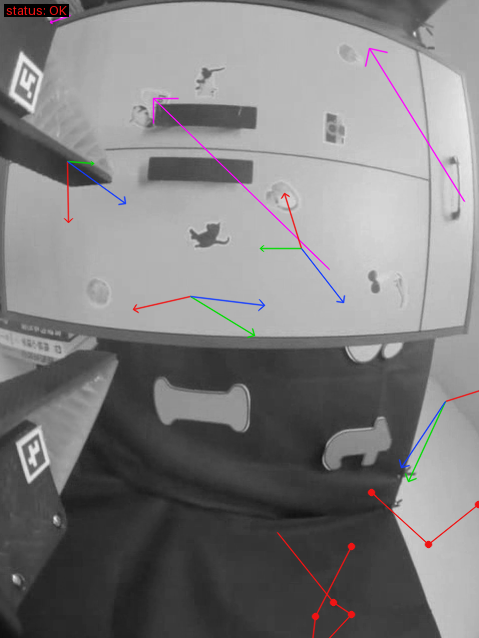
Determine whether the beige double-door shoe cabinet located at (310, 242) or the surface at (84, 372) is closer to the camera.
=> surface at (84, 372)
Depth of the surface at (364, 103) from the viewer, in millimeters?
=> 374
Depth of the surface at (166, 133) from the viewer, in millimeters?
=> 379
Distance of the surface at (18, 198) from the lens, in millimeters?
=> 389
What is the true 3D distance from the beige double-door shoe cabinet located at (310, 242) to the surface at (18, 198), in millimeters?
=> 543
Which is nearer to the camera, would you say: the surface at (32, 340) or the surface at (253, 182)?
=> surface at (253, 182)
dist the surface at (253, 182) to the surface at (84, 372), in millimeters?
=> 355
